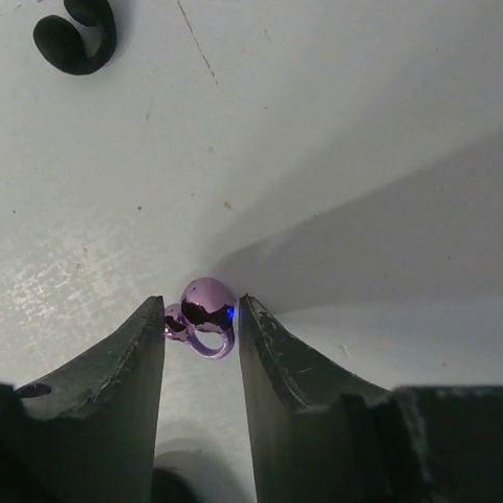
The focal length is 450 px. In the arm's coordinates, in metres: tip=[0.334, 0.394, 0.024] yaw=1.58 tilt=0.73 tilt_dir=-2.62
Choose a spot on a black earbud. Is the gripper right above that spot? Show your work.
Black earbud: pixel (56, 36)
Where the gripper would land: (204, 301)
Error right in the image ~ -0.045 m
Error up in the image ~ 0.084 m
Image right, in the arm's axes = (cos(yaw), sin(yaw)) = (cos(1.58), sin(1.58)) = (-0.009, 1.000)
Image up, in the arm's axes = (-sin(yaw), cos(yaw)) = (-1.000, -0.009)
Move = error right * image right + error up * image up = -0.045 * (-0.009, 1.000) + 0.084 * (-1.000, -0.009) = (-0.084, -0.046) m
New position = tip + move = (0.334, 0.394) + (-0.084, -0.046) = (0.250, 0.348) m
Length of the move = sqrt((-0.084)**2 + (-0.046)**2) = 0.096 m
Lined up (within 0.02 m)? 0.096 >= 0.02, so no
